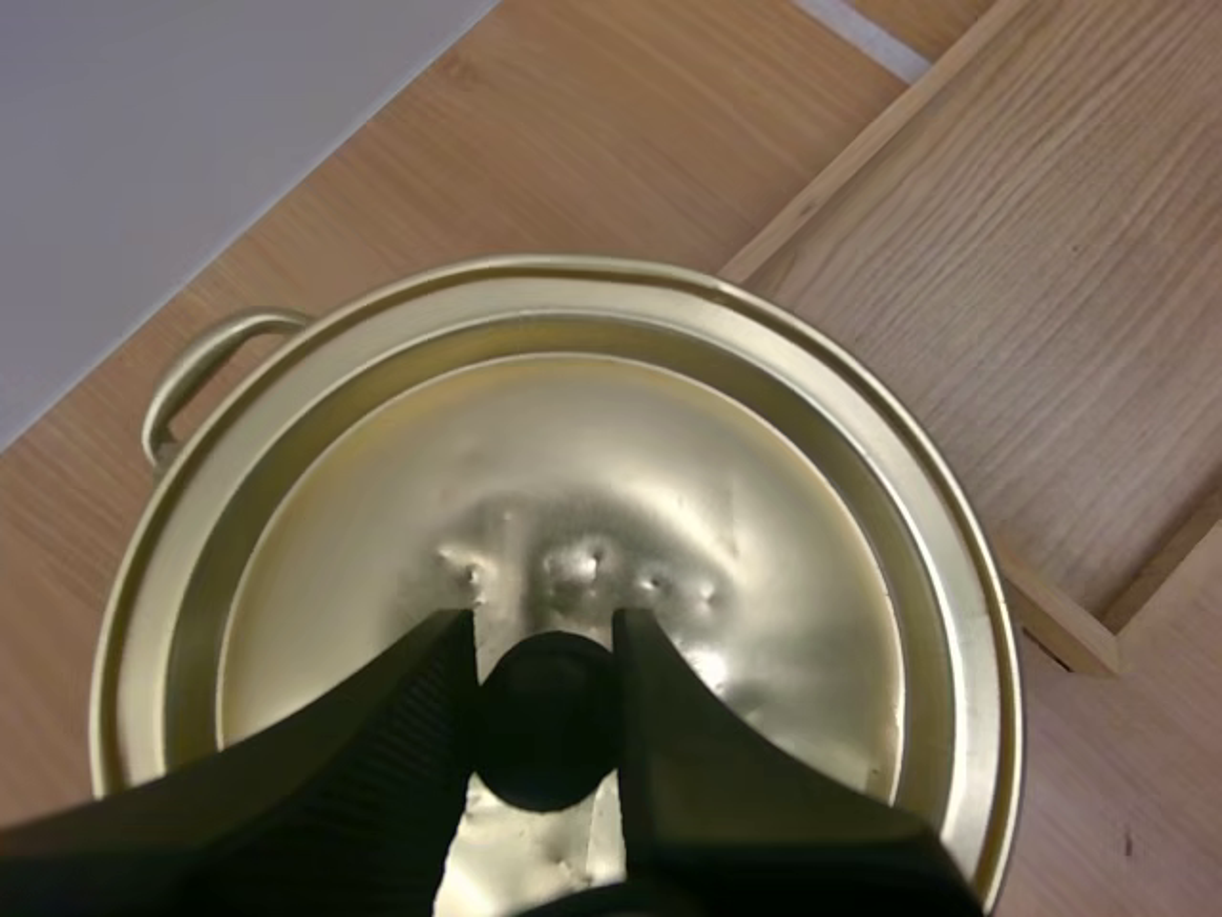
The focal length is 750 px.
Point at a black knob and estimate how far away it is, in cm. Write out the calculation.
Pixel: (550, 725)
Endpoints: (546, 633), (546, 812)
Span in the image = 812 - 633 = 179 px
Physical span: about 2.8 cm
Distance = focal length * physical span / span in the image = 750 * 2.8 / 179 = 11.7 cm
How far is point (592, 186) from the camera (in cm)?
27.2
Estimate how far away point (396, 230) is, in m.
0.275
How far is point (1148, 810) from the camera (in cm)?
21.2
